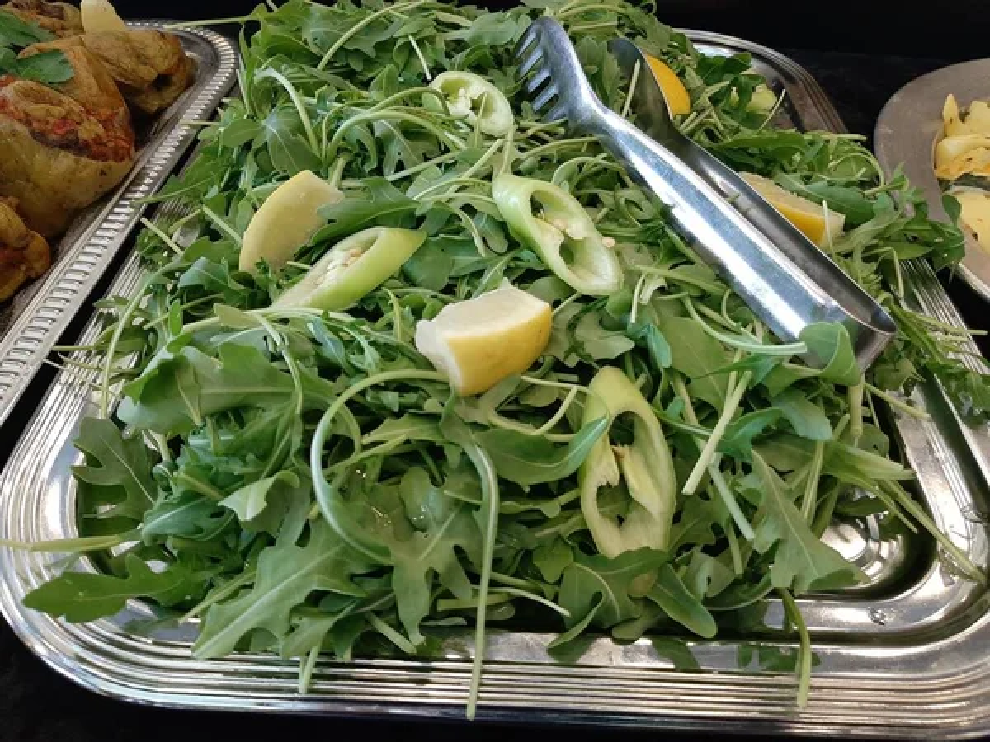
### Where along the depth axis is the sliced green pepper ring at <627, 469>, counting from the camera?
In camera coordinates, the sliced green pepper ring at <627, 469> has a depth of 43 cm.

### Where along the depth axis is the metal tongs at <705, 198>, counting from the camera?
In camera coordinates, the metal tongs at <705, 198> has a depth of 49 cm.

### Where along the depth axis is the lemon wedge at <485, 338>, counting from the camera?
In camera coordinates, the lemon wedge at <485, 338> has a depth of 42 cm.

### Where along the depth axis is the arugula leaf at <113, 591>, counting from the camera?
In camera coordinates, the arugula leaf at <113, 591> has a depth of 41 cm.

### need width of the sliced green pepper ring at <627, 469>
The sliced green pepper ring at <627, 469> measures 3 cm across.

